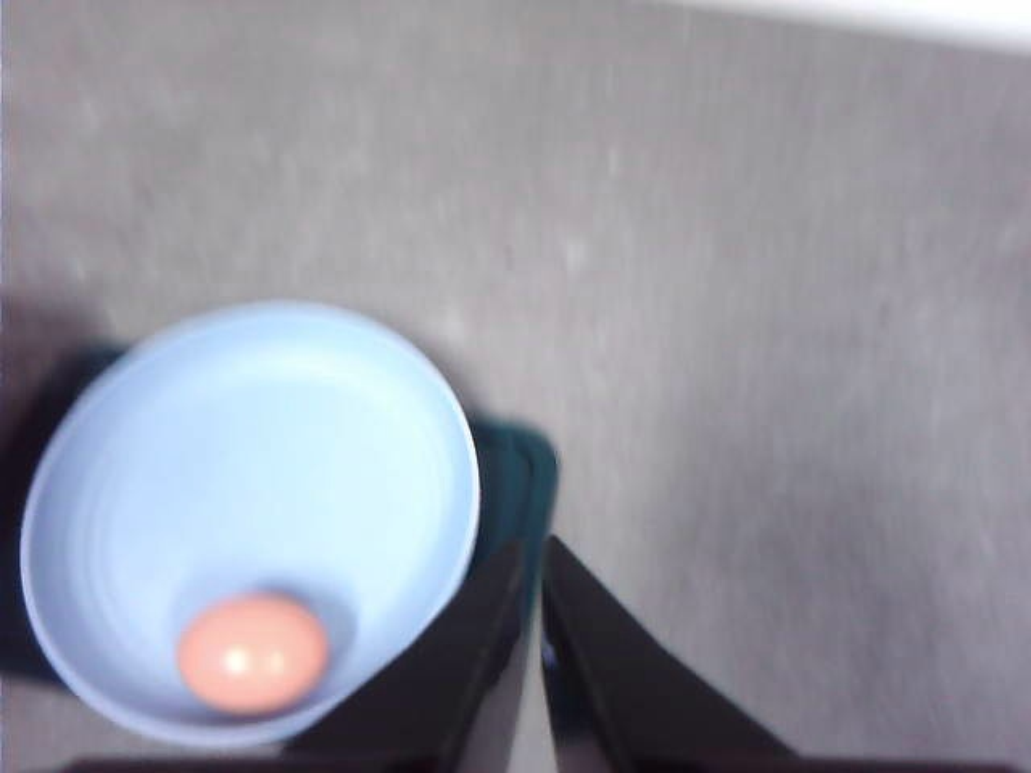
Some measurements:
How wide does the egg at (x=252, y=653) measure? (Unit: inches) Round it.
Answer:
About 2 inches
